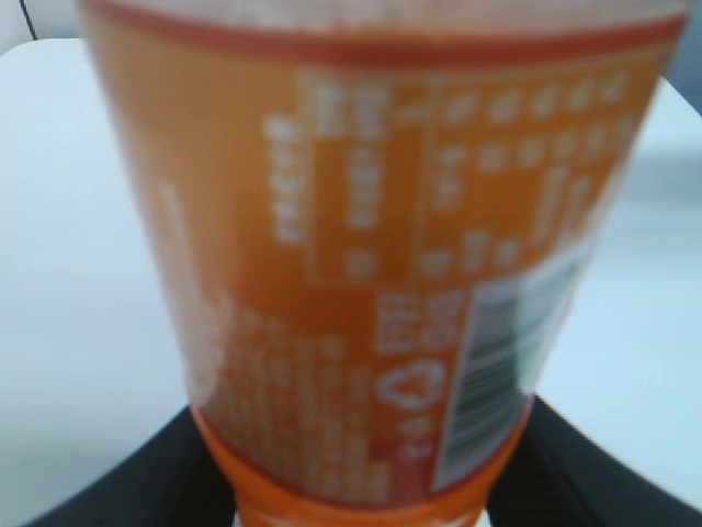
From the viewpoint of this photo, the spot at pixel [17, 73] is 43.1 cm away.
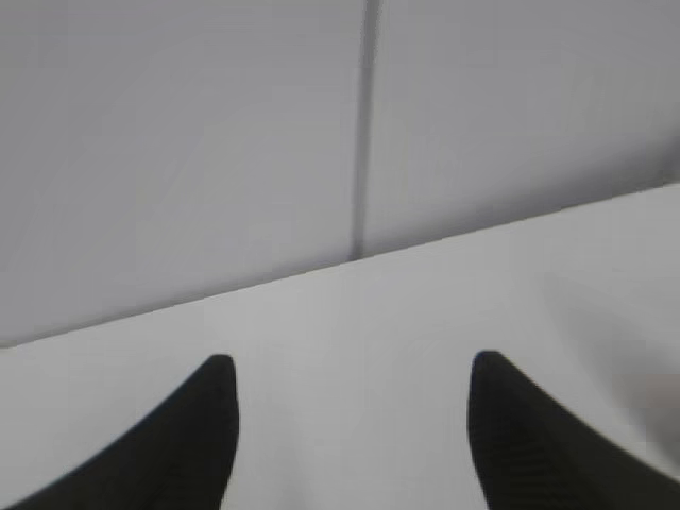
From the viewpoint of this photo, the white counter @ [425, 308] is 38.6 cm away.
